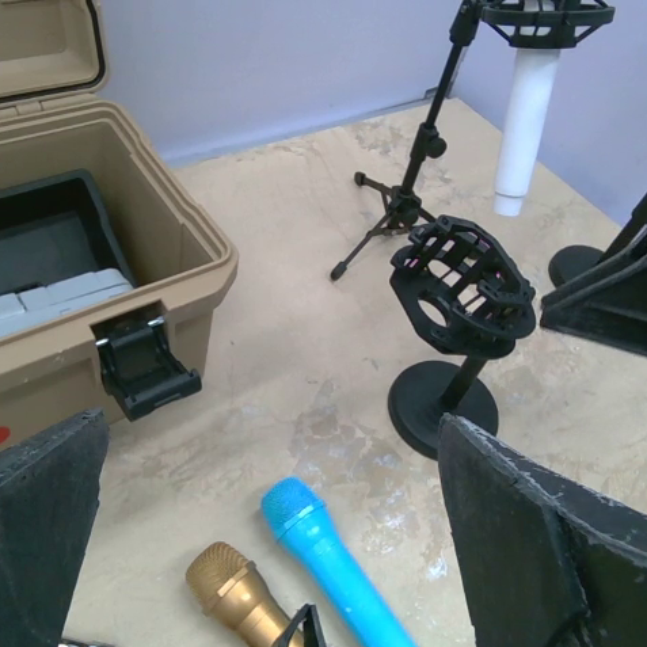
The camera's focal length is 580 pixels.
Along the tool's pointing axis, how far past the tip is the blue microphone? Answer: 11.6 centimeters
